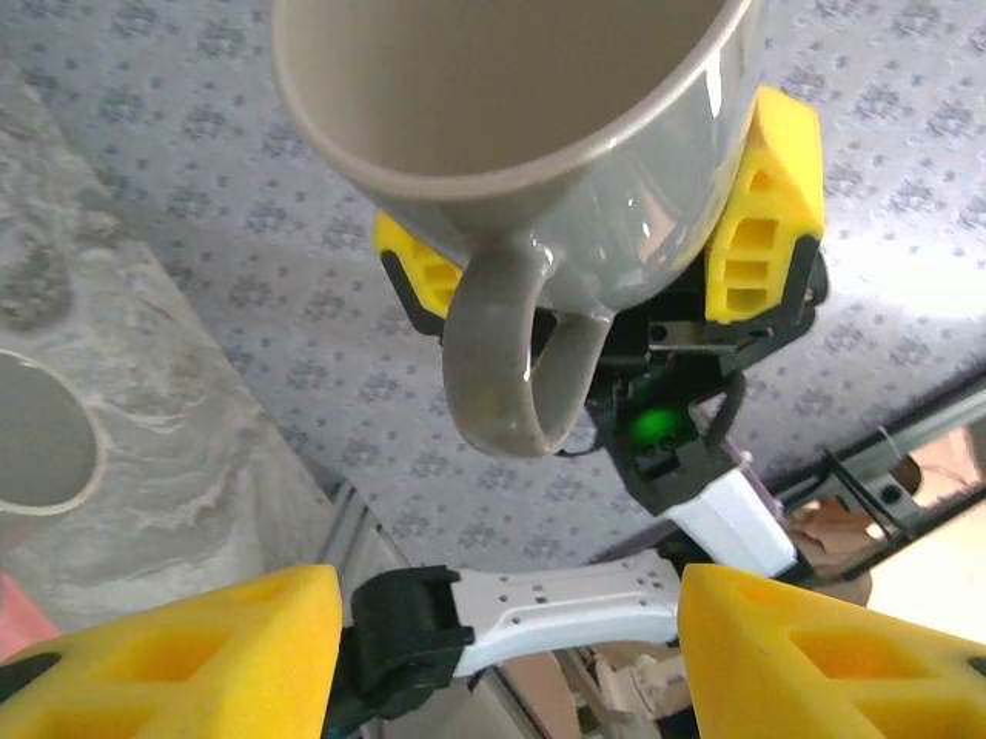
Question: To drag a selection box from the center of the handle to the center of the mug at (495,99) in top-origin pixel coordinates, would the y displacement be negative or positive? Return JSON.
Answer: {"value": "negative"}

Question: If the items were listed from top to bottom as they appear in the image, would the mug come after the handle? Return JSON.
Answer: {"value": "no"}

